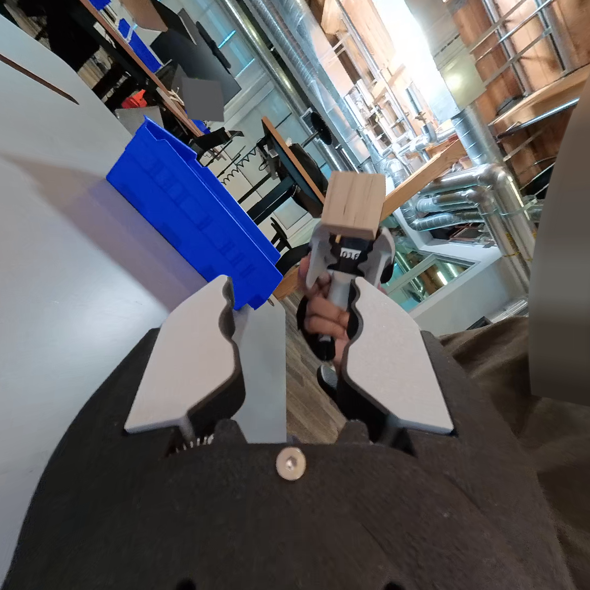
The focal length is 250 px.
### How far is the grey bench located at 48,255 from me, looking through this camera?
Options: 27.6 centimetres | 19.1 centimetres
19.1 centimetres

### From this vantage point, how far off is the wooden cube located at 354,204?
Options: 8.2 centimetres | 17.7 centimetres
17.7 centimetres

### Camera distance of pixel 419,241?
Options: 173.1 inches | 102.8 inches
173.1 inches

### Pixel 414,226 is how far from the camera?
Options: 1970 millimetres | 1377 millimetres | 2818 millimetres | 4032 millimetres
4032 millimetres

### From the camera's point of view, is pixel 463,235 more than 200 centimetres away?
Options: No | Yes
Yes

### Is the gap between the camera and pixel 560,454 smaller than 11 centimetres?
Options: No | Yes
No

